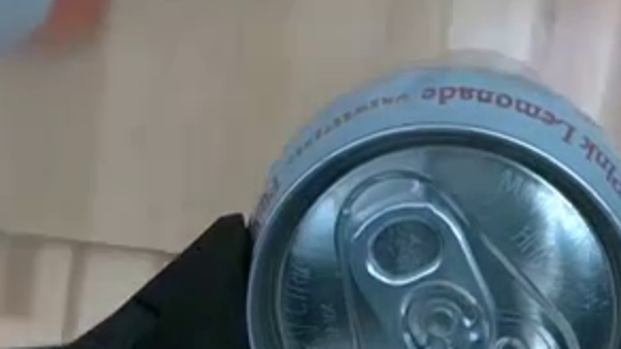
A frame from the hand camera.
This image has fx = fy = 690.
Give me the range from the camera to the point at 449,7. Answer: 35 centimetres
Give me the range from the camera to the point at 186,135. Answer: 33 centimetres
Give me the range from the camera to the point at 396,230. Answer: 9 centimetres
Give me the range from the camera to the point at 186,237. Answer: 33 centimetres
